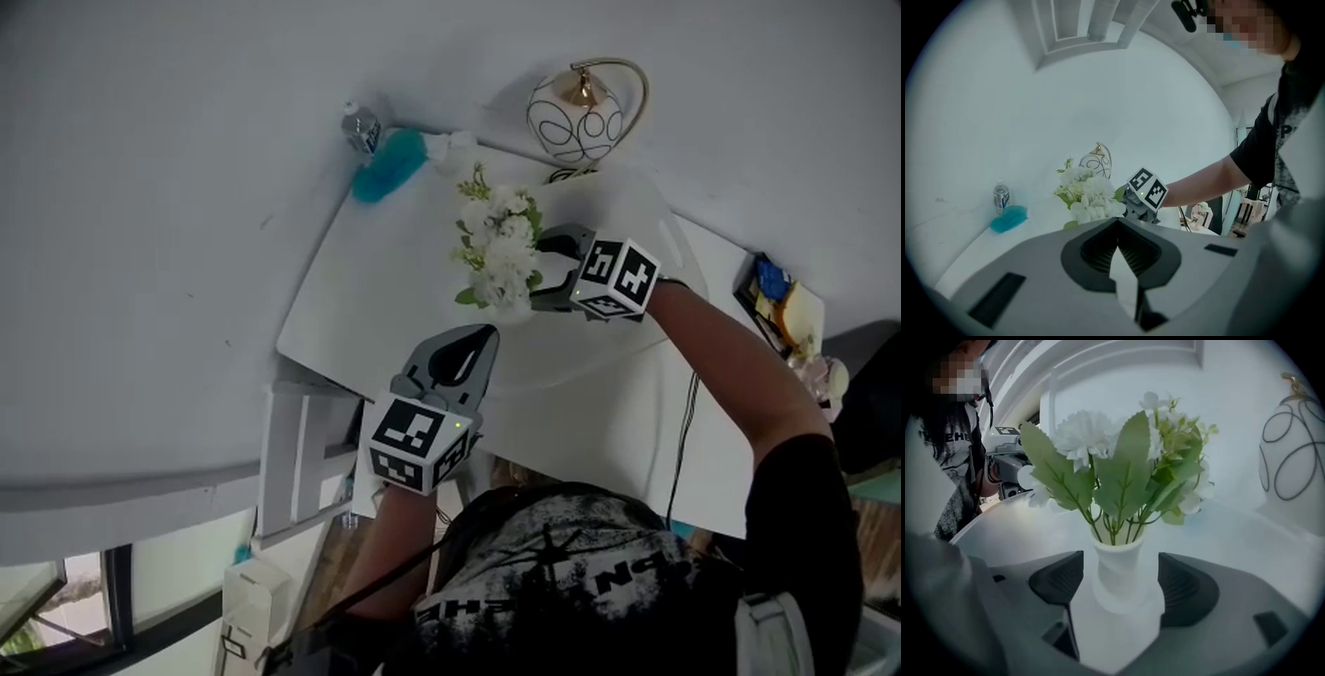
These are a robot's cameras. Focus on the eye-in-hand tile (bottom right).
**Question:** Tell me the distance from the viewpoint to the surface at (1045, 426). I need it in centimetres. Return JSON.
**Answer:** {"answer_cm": 47.6}

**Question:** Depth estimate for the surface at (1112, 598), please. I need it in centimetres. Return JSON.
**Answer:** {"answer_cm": 15.4}

